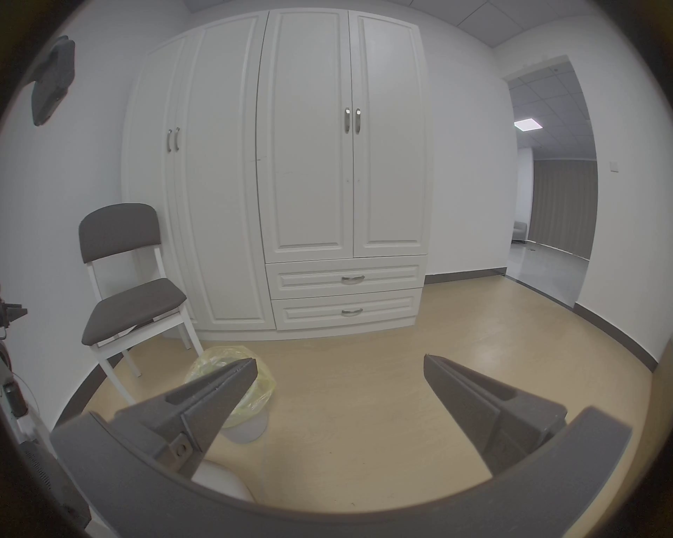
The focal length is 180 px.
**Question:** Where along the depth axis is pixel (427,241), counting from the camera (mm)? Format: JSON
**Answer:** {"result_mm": 851}

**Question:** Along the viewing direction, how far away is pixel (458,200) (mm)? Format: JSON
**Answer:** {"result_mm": 1358}

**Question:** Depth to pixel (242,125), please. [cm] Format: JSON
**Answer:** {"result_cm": 56.8}

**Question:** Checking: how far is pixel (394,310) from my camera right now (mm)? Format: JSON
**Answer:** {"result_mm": 962}

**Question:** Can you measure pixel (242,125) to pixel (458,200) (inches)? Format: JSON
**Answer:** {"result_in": 65.4}

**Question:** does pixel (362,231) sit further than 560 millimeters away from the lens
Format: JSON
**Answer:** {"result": true}

